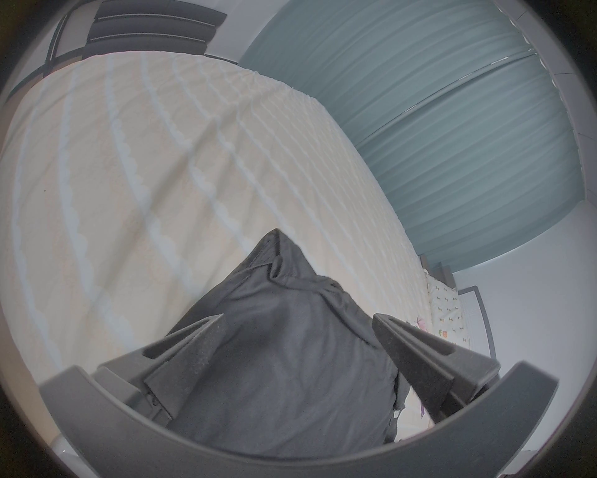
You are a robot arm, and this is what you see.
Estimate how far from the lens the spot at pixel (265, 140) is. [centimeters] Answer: The distance from the camera to the spot at pixel (265, 140) is 29.7 cm.
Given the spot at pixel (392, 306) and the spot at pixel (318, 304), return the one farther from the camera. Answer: Of the two, the spot at pixel (392, 306) and the spot at pixel (318, 304), the farther is the spot at pixel (392, 306).
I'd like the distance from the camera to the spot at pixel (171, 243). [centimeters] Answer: The depth at the spot at pixel (171, 243) is 13.2 cm.
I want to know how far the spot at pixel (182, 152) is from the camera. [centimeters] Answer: From the viewpoint of this photo, the spot at pixel (182, 152) is 16.2 cm away.
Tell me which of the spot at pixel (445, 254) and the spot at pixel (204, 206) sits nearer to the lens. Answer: Between the spot at pixel (445, 254) and the spot at pixel (204, 206), the lens is nearest to the spot at pixel (204, 206).
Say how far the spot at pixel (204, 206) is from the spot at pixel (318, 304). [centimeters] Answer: The distance from the spot at pixel (204, 206) to the spot at pixel (318, 304) is 19.8 cm.
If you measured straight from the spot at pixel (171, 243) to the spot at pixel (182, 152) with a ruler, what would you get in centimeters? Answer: A string stretched from the spot at pixel (171, 243) to the spot at pixel (182, 152) would measure 11.9 cm.
